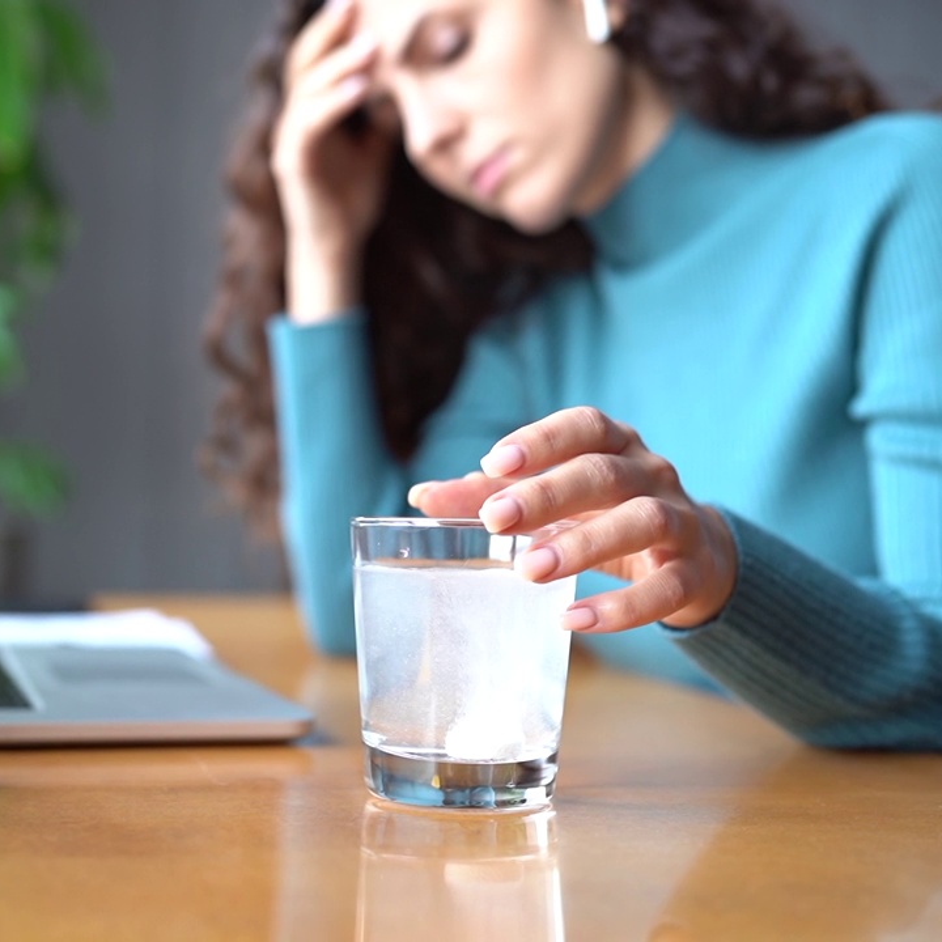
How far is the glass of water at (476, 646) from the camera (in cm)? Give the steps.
Endpoints: (463, 520), (463, 809)
Real size ≈ 10.1 cm
Size in pixels = 809 - 520 = 289 px
Focal length ≈ 1510 px
Distance = focal length × real size / size in pixels = 1510 × 10.1 / 289 = 52.8 cm
